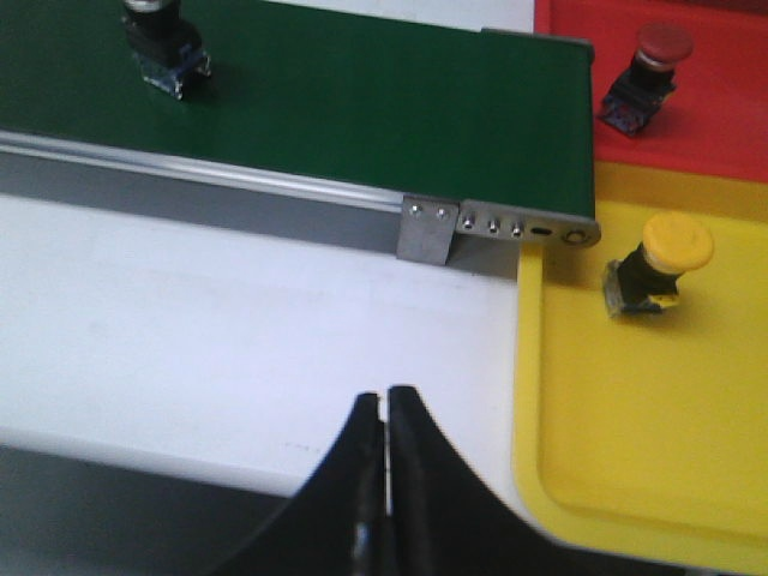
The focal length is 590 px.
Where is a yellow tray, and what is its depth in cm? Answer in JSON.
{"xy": [641, 413], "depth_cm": 34.4}
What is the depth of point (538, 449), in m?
0.310
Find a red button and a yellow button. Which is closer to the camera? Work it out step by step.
Red button: at (665, 42), depth ≈ 40.0 cm
Yellow button: at (678, 243), depth ≈ 31.9 cm
Depths: 31.9 < 40.0
Closer to the camera: yellow button
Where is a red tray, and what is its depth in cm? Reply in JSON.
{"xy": [711, 129], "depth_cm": 46.2}
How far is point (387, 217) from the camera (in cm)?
40.6
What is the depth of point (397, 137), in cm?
35.6
